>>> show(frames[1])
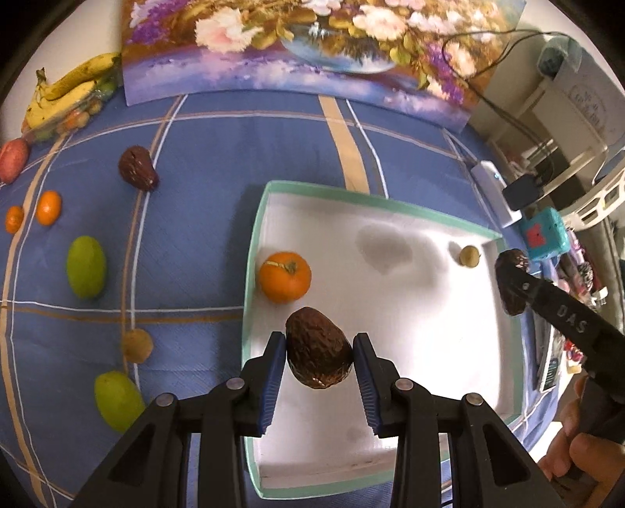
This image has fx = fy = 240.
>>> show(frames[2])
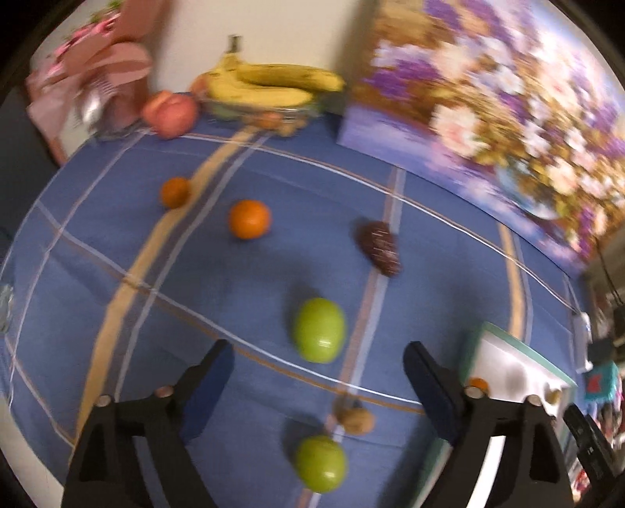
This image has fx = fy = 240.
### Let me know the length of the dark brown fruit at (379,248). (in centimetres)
5.9 centimeters

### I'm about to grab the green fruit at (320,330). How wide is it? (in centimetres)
4.1 centimeters

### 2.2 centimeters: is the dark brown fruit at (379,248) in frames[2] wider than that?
Yes

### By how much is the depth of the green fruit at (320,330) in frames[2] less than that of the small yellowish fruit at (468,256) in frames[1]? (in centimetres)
5.4 centimeters

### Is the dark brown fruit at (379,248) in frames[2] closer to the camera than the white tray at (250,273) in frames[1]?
No

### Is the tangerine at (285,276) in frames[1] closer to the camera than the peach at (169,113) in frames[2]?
Yes

